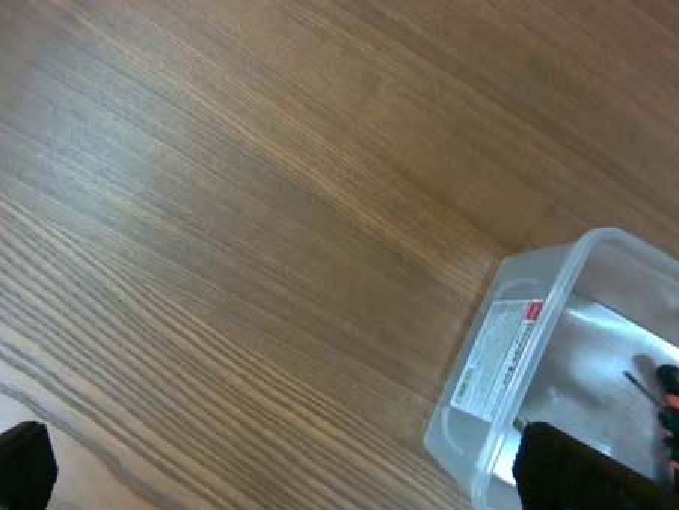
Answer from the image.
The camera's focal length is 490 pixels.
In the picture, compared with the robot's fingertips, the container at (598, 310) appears higher.
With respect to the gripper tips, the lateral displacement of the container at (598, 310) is 0.24 m to the right.
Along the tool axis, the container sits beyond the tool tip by 0.26 m.
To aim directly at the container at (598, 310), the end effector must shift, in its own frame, down.
